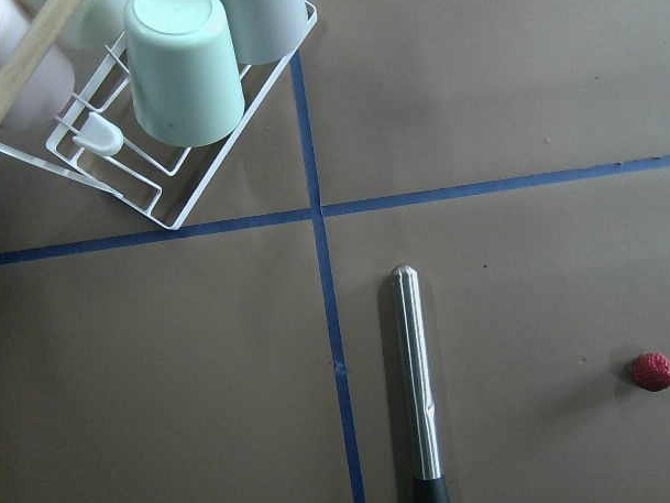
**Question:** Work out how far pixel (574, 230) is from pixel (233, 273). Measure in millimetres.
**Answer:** 293 millimetres

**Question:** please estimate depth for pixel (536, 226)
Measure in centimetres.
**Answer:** 43.5 centimetres

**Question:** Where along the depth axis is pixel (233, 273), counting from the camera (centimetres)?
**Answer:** 43.6 centimetres

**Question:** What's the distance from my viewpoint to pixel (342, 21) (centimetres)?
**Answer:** 44.6 centimetres

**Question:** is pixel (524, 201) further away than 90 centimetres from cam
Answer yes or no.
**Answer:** no

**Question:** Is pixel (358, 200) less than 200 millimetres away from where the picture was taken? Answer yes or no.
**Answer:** no

